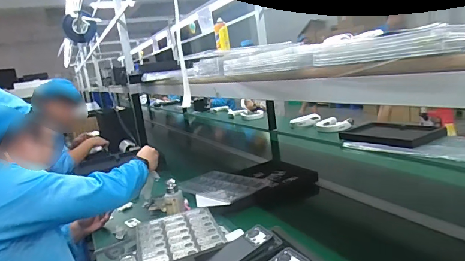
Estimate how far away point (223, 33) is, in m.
1.715
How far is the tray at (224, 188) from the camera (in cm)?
133.7
